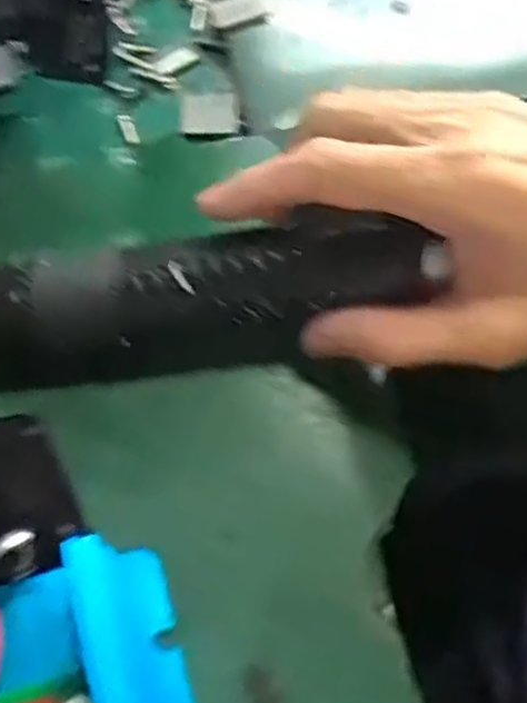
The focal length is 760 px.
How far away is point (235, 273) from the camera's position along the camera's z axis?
25.2 centimetres

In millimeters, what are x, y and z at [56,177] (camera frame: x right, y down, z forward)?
(-85, -71, 303)

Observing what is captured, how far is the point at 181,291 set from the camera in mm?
249

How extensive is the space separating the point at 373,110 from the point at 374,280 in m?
0.054

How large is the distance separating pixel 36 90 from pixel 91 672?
8.97 inches

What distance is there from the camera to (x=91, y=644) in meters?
0.241

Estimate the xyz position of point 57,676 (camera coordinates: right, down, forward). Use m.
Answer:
(-0.063, 0.098, 0.233)

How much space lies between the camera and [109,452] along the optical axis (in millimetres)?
265

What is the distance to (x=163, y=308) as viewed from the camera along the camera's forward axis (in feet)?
0.829

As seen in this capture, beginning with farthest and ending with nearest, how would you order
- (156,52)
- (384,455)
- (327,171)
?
1. (156,52)
2. (384,455)
3. (327,171)

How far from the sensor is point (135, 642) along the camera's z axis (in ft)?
0.802

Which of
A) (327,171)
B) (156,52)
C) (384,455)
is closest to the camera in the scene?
(327,171)

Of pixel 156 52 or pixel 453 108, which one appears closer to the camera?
pixel 453 108

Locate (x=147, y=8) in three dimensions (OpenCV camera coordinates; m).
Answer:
(-0.052, -0.154, 0.334)

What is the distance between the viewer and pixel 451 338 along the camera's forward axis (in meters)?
0.240

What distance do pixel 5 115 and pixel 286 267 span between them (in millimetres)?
149

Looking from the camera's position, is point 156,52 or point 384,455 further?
point 156,52

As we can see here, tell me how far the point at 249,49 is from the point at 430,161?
146 millimetres

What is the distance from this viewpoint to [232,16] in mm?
325

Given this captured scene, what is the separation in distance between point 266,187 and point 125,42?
0.139 meters

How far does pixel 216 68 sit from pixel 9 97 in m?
0.089

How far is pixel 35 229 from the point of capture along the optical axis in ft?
0.956

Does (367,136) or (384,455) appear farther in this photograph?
(384,455)
